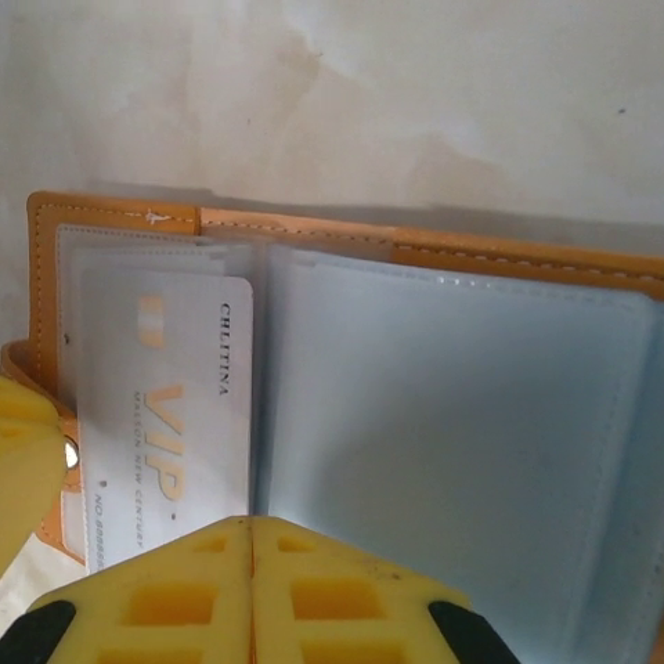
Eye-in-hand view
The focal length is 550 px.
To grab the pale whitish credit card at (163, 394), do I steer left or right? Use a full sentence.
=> To reach the pale whitish credit card at (163, 394), the hand has to go left.
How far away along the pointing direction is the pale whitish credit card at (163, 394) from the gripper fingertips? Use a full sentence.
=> The approach depth from the fingertips to the pale whitish credit card at (163, 394) is about 0.033 m.
